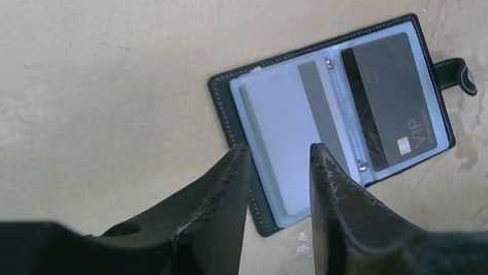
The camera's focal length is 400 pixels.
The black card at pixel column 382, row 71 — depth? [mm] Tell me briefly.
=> The camera is 274 mm from the black card at pixel column 382, row 71.
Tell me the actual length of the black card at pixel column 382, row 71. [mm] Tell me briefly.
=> around 83 mm
